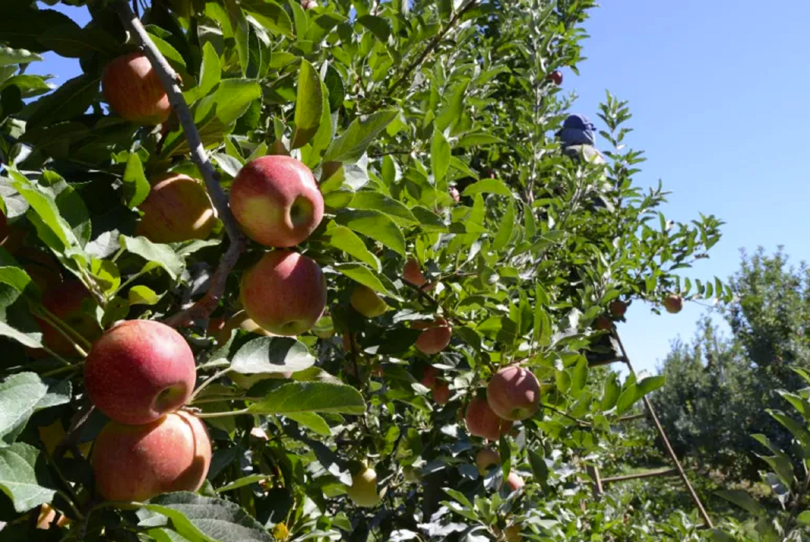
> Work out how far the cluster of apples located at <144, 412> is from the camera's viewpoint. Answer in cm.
~56.1 centimetres.
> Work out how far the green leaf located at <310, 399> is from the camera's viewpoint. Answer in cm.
~61.1 centimetres.
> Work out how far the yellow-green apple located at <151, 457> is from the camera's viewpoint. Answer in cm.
~56.7 centimetres.
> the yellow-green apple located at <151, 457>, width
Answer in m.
~0.079 metres.
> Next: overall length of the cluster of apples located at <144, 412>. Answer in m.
~0.115 metres.
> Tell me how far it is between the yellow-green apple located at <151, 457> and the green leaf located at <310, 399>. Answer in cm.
~11.3 centimetres.
